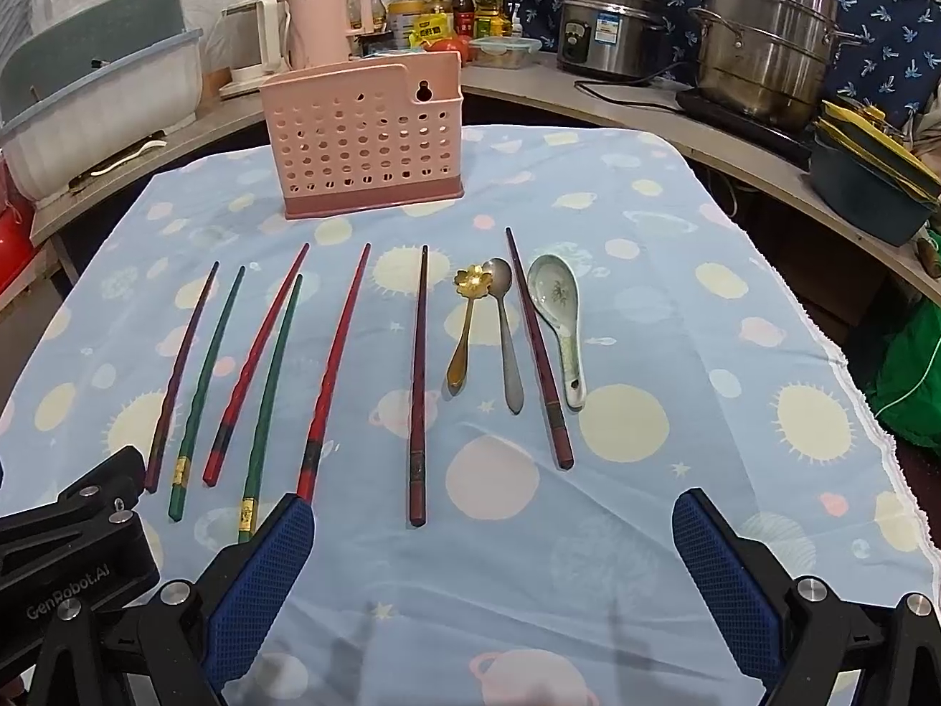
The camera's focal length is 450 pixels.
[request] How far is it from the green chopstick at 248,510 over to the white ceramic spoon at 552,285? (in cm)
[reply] 24.2 centimetres
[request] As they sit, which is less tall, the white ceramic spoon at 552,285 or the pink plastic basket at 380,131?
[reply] the white ceramic spoon
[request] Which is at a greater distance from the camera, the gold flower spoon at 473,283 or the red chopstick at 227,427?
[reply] the gold flower spoon
